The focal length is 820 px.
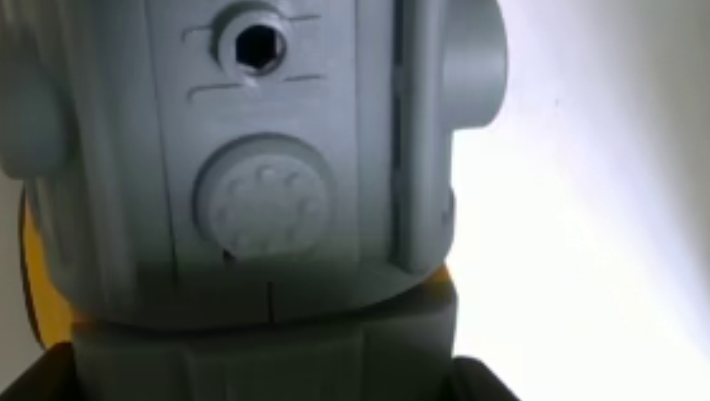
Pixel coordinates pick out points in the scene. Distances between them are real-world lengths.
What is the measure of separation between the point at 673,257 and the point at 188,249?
11.5 centimetres

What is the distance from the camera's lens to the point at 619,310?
163 millimetres

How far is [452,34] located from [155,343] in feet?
0.140

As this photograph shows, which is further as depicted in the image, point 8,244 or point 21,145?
point 8,244

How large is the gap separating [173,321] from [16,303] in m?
0.067

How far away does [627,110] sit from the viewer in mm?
166

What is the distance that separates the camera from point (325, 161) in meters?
0.078

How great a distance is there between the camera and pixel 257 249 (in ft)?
0.258

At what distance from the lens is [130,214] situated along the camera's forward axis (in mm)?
76

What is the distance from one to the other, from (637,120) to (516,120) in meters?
0.024

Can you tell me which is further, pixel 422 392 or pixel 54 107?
pixel 422 392

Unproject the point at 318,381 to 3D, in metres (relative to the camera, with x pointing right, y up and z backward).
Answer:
(-0.004, -0.019, -0.089)

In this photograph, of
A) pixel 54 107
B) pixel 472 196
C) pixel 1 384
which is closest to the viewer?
pixel 54 107

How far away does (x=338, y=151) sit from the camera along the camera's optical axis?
78 mm

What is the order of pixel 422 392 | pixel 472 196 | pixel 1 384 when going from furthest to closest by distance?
pixel 472 196, pixel 1 384, pixel 422 392

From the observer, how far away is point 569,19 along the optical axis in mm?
164

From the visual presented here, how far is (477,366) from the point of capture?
10.0 cm

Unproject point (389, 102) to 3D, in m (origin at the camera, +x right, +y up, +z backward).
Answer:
(0.003, 0.009, -0.078)

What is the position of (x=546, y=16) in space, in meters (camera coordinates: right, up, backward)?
(0.036, 0.035, -0.163)

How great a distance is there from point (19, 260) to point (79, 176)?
6.9 cm

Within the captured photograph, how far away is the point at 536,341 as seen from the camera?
0.159 metres

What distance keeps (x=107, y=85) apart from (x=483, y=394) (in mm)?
53
